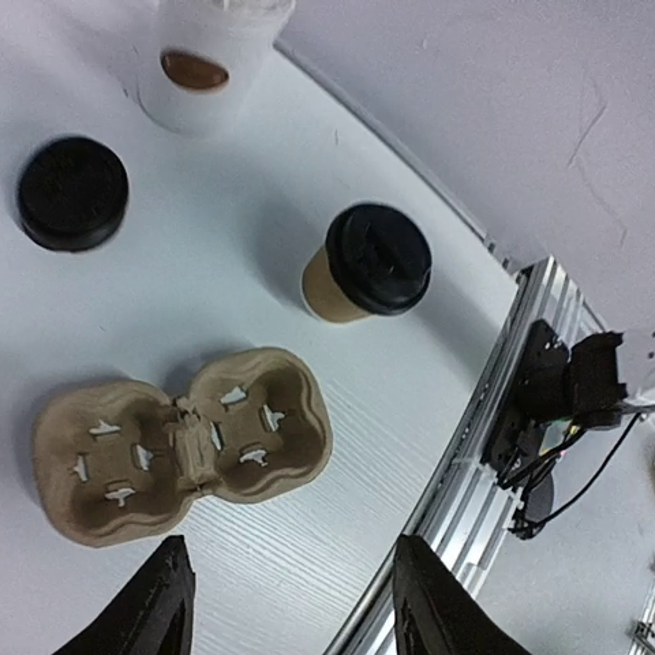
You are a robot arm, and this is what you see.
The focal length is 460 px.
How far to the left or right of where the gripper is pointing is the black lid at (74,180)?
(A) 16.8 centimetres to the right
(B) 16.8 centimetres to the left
B
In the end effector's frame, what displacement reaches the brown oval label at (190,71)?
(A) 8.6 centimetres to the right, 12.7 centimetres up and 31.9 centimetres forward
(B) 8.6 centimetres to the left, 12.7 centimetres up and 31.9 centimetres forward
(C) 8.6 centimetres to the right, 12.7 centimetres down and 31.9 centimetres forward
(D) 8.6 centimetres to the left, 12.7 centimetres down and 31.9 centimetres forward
B
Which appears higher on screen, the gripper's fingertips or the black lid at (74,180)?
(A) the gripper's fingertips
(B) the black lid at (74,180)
B
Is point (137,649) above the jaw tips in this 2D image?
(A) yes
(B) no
B
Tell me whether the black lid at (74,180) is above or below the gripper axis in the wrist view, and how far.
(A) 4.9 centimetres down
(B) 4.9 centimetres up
B
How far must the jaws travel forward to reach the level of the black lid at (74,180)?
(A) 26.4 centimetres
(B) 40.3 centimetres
A
